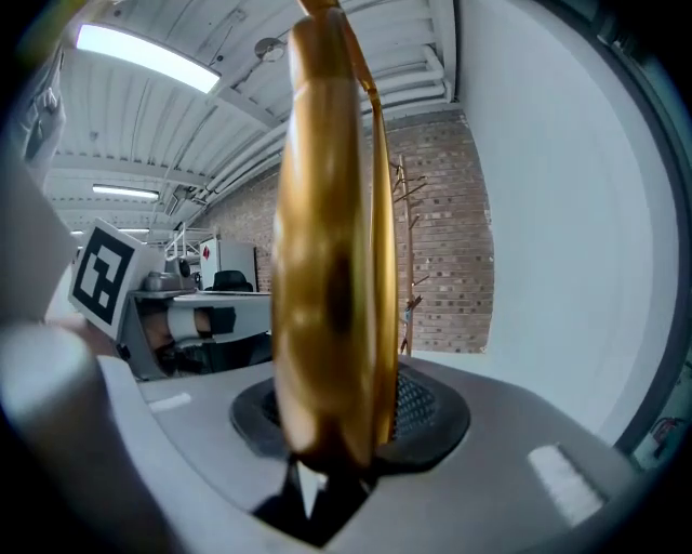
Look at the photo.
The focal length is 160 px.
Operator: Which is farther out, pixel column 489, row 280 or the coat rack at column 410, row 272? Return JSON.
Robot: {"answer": "pixel column 489, row 280"}
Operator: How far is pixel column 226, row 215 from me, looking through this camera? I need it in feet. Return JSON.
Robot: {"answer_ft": 7.8}
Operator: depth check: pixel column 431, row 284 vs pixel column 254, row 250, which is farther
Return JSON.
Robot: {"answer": "pixel column 254, row 250"}
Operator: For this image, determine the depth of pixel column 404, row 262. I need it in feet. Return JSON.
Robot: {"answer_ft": 4.2}
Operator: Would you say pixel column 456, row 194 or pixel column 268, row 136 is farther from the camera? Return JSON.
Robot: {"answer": "pixel column 268, row 136"}
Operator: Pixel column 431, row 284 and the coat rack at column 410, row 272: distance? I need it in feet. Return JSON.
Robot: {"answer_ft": 1.9}
